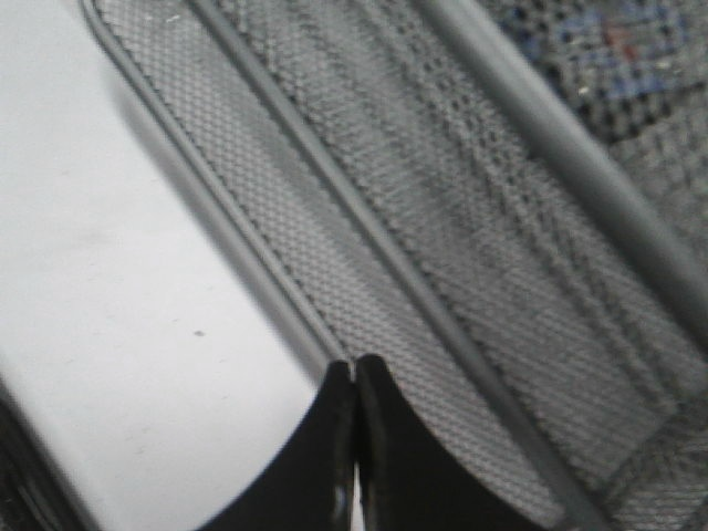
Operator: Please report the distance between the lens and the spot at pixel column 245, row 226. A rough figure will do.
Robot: approximately 22 centimetres
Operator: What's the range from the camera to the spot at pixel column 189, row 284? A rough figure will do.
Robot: approximately 21 centimetres
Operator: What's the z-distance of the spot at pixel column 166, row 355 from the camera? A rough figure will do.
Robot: approximately 20 centimetres
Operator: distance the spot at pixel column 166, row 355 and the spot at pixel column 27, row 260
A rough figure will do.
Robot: approximately 6 centimetres
